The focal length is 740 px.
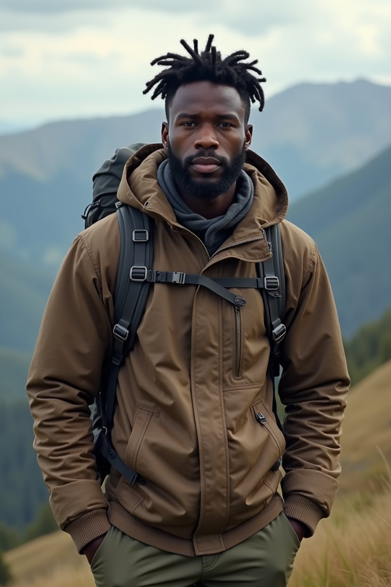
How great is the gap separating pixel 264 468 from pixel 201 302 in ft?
2.34

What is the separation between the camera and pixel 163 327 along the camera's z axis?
290 cm

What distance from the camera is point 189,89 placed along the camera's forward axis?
3170 millimetres

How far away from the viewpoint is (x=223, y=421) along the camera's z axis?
9.45 feet

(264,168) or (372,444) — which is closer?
(264,168)

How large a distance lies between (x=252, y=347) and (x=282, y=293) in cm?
28

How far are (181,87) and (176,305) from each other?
96 centimetres

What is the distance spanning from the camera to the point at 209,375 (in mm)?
2921

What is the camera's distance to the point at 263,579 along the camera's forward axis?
3.00 meters

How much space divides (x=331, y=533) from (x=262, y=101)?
10.2ft

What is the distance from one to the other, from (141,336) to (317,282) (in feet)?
2.78

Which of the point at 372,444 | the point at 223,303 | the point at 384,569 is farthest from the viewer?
the point at 372,444

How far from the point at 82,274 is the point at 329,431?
129 centimetres

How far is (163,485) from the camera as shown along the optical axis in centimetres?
282

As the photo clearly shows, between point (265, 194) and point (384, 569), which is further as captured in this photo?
point (384, 569)

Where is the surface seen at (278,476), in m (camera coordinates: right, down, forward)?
(0.35, 0.78, 3.14)

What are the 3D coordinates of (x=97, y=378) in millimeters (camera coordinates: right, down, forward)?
(-406, 351, 3069)

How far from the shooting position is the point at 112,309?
3008mm

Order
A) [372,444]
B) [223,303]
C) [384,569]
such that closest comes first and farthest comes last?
[223,303] < [384,569] < [372,444]

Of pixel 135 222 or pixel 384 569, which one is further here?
pixel 384 569

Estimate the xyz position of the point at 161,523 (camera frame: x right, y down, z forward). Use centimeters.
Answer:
(-13, 88, 285)

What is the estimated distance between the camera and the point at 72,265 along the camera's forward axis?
9.89ft

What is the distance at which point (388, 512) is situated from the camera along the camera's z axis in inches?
202
